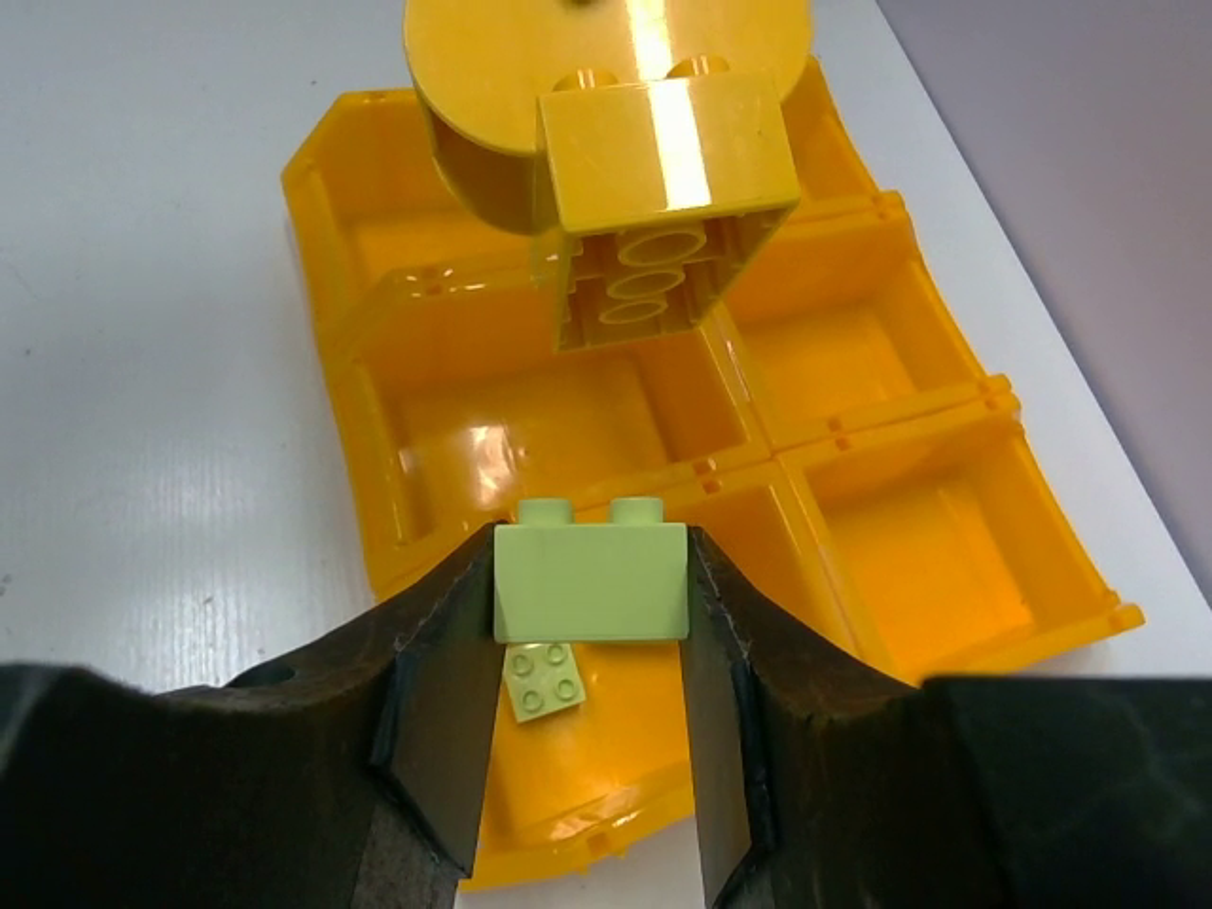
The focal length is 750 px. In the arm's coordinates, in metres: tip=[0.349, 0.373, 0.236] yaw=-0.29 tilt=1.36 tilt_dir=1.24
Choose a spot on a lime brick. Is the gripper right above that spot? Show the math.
Lime brick: pixel (589, 578)
Spot straight below the gripper: (594, 542)
Gap right in the picture ≈ -0.004 m
Gap up in the picture ≈ -0.012 m
Picture right, in the arm's axes = (cos(yaw), sin(yaw)) = (cos(-0.29), sin(-0.29)) = (0.958, -0.286)
Picture up, in the arm's axes = (-sin(yaw), cos(yaw)) = (0.286, 0.958)
Move = gap right * picture right + gap up * picture up = -0.004 * (0.958, -0.286) + (-0.012) * (0.286, 0.958) = (-0.007, -0.010) m
New position = tip + move = (0.349, 0.373) + (-0.007, -0.010) = (0.342, 0.363) m
Length of the move = sqrt((-0.007)^2 + (-0.010)^2) = 0.012 m
Lined up (within 0.02 m)? 0.012 < 0.02, so yes
